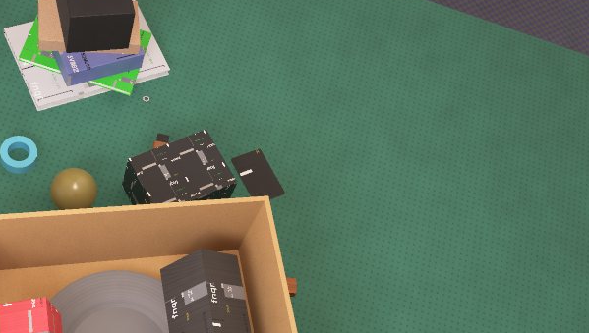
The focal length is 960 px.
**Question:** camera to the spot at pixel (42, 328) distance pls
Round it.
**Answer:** 116 centimetres

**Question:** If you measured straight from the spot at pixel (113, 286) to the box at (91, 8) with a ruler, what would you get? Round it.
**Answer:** 39 centimetres

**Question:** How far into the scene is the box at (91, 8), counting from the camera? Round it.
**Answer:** 134 centimetres

